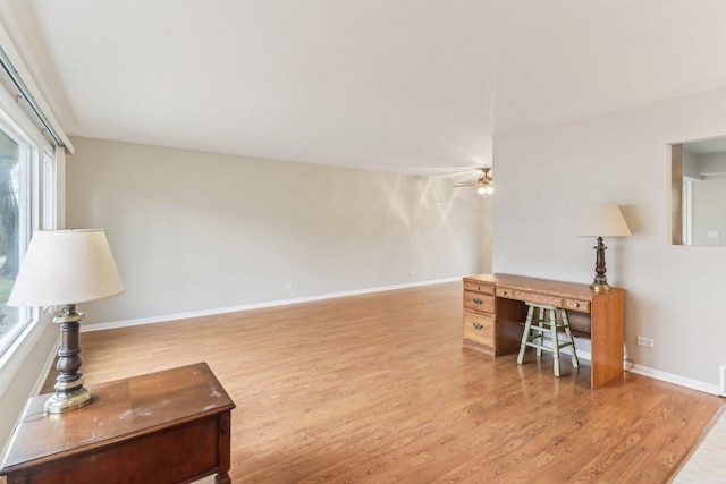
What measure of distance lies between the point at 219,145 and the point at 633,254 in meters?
5.06

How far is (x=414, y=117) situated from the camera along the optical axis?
3777mm

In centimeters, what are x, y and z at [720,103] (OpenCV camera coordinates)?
(284, -110, 288)

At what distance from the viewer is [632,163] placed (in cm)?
334

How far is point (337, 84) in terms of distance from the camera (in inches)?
115

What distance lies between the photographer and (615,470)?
1.97 meters

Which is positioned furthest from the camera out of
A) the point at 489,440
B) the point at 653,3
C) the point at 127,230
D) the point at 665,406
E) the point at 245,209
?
the point at 245,209

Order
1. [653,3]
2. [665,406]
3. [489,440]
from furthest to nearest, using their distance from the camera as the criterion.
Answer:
[665,406], [489,440], [653,3]

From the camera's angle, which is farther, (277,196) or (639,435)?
(277,196)

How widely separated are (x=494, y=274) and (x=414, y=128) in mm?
1945

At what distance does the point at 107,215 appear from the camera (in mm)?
4812

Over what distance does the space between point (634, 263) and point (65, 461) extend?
414cm

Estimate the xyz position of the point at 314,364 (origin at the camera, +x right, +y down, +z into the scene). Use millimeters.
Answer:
(-476, 1210, 3572)

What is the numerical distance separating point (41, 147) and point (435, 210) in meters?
6.80

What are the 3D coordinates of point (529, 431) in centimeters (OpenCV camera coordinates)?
(109, 124, 237)

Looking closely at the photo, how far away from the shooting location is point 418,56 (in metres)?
2.42

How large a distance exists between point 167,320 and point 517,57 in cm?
529

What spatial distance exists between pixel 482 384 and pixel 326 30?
2904mm

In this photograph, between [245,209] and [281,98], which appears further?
[245,209]

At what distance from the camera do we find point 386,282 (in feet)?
24.9

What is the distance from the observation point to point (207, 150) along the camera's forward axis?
17.6 ft

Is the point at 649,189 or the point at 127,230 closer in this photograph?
the point at 649,189

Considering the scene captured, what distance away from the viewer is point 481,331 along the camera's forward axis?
3.82 meters
